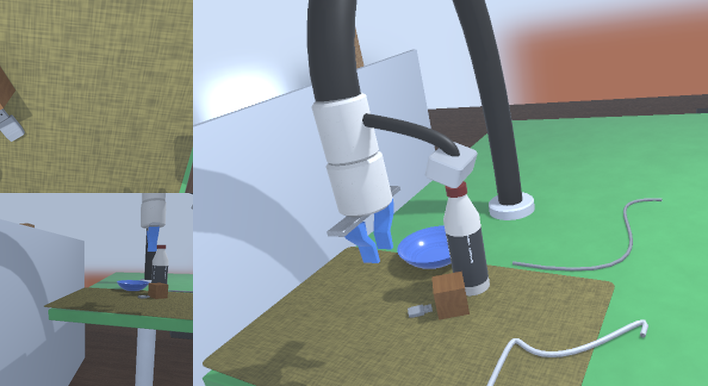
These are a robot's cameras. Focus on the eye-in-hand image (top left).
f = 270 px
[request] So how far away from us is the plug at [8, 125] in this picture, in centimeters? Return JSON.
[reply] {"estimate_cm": 25.9}
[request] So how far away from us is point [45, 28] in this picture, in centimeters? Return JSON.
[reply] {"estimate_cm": 23.6}
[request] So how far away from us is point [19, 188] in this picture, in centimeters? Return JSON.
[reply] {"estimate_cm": 29.4}
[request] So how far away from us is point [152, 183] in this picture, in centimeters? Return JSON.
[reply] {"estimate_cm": 29.9}
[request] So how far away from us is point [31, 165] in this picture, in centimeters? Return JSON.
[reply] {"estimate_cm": 28.5}
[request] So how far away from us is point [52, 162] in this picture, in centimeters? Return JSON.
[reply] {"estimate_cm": 28.4}
